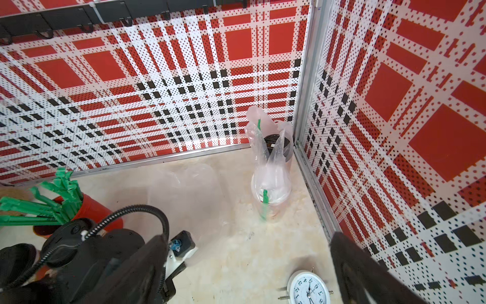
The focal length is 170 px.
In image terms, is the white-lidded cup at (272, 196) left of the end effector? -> No.
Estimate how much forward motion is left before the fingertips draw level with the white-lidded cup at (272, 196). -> 7.9in.
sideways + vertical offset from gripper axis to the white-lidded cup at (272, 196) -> Right: 2.1in, down: 5.5in.
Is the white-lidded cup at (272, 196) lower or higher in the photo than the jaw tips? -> Higher.
